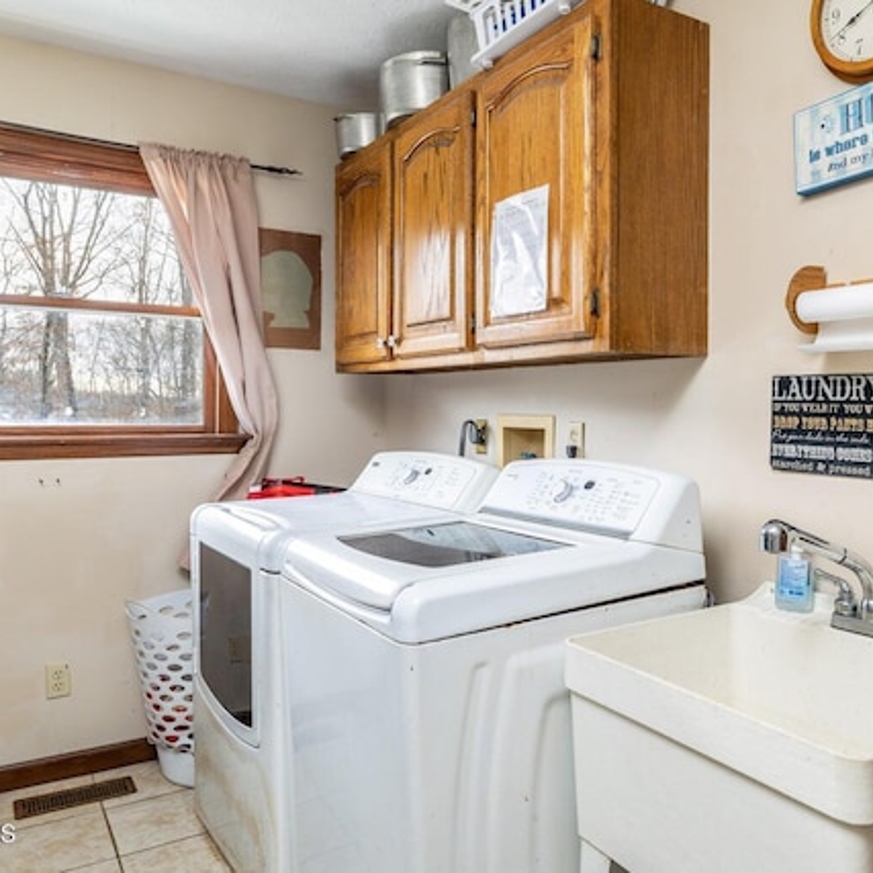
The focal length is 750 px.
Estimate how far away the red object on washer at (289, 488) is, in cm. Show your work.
Edges: (246, 495), (345, 489)
Actual span ≈ 35.6 cm
Span in the image = √((345 - 246)² + (495 - 489)²) = 99 px
Distance = focal length × actual span / span in the image = 750 × 35.6 / 99 = 269.7 cm
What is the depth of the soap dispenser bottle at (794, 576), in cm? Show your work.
Edges: (797, 547), (794, 612)
Actual span ≈ 12.9 cm
Span in the image = √((797 - 794)² + (612 - 547)²) = 65 px
Distance = focal length × actual span / span in the image = 750 × 12.9 / 65 = 148.8 cm
